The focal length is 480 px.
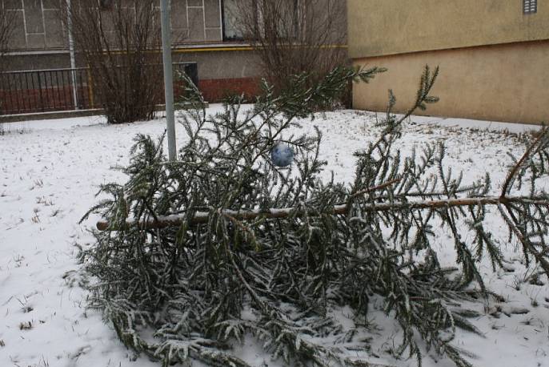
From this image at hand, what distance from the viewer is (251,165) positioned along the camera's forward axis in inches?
113

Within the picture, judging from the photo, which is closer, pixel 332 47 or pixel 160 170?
pixel 160 170

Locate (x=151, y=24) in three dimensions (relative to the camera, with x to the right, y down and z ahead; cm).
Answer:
(-292, -377, 1143)

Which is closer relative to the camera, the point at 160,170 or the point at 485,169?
the point at 160,170

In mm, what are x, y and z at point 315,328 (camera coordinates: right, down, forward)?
(224, 784, 2612)

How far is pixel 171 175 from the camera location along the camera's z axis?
9.19ft

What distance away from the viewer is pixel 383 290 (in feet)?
8.84

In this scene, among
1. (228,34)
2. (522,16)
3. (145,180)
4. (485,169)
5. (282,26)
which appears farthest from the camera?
(228,34)

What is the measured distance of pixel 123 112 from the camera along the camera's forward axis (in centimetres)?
1170

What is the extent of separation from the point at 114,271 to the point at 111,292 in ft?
0.40

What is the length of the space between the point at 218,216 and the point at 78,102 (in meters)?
17.7

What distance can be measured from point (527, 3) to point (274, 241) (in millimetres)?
8531

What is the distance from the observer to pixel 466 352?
240 cm

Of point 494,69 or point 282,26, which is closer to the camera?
point 494,69

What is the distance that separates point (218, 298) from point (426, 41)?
10.5m

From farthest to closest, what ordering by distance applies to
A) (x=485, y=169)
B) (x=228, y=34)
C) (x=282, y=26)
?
1. (x=228, y=34)
2. (x=282, y=26)
3. (x=485, y=169)

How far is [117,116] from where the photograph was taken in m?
11.8

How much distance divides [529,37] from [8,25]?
34.3ft

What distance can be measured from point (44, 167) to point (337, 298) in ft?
18.4

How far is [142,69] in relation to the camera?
37.5 ft

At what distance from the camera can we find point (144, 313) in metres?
2.61

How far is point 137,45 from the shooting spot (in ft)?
37.1

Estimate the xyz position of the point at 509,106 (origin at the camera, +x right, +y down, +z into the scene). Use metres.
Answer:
(4.78, -1.56, 9.89)
